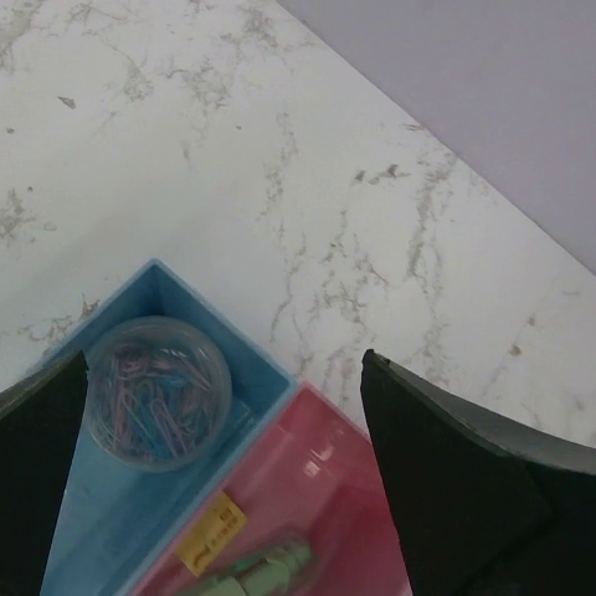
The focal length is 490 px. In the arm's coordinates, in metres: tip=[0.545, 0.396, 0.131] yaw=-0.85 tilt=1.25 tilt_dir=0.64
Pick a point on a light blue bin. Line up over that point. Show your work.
Light blue bin: pixel (122, 514)
Spot straight below the gripper: (195, 397)
Error right in the image ≈ -0.025 m
Error up in the image ≈ -0.045 m
Image right, in the arm's axes = (cos(yaw), sin(yaw)) = (cos(-0.85), sin(-0.85)) = (0.660, -0.751)
Image up, in the arm's axes = (-sin(yaw), cos(yaw)) = (0.751, 0.660)
Move = error right × image right + error up × image up = -0.025 × (0.660, -0.751) + (-0.045) × (0.751, 0.660) = (-0.050, -0.011) m
Goal = tip + move = (0.545, 0.396) + (-0.050, -0.011) = (0.495, 0.385) m
Distance to move = √((-0.050)² + (-0.011)²) = 0.051 m
Lined up to begin with (within 0.02 m)? 0.051 ≥ 0.02, so no
